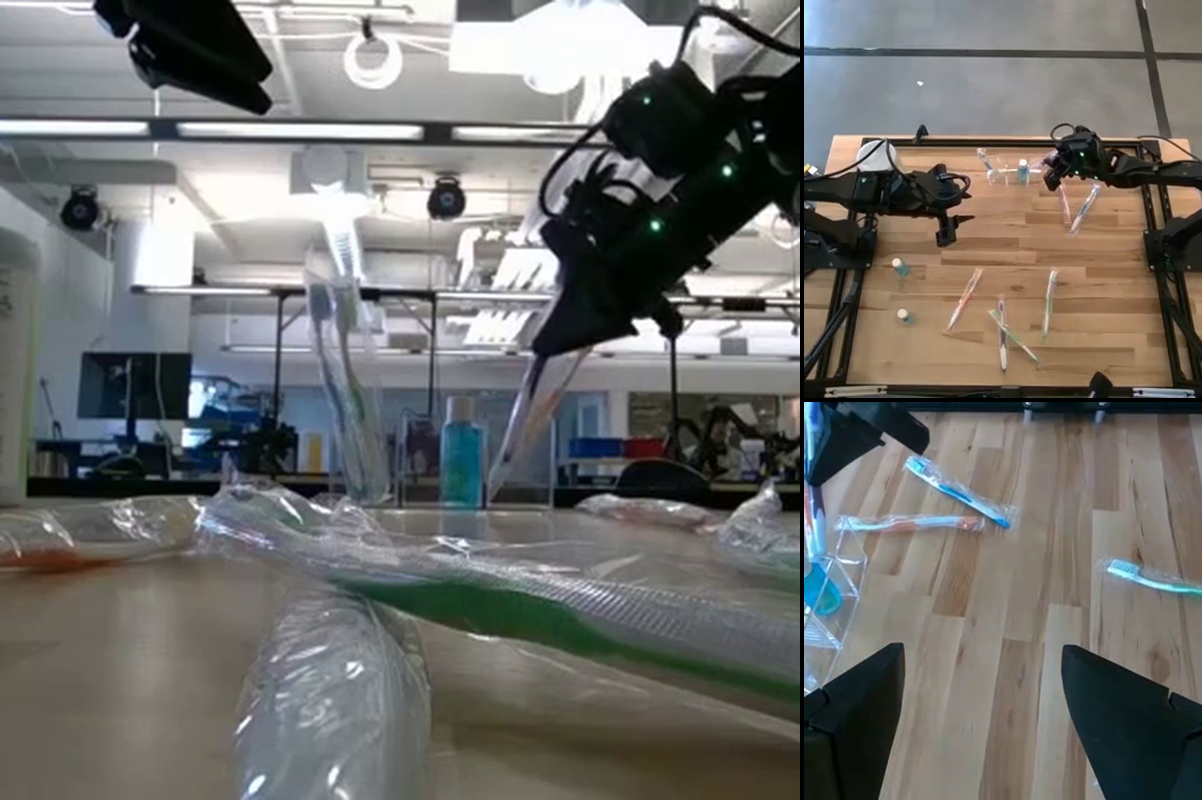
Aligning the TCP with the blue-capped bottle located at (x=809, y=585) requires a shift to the left.
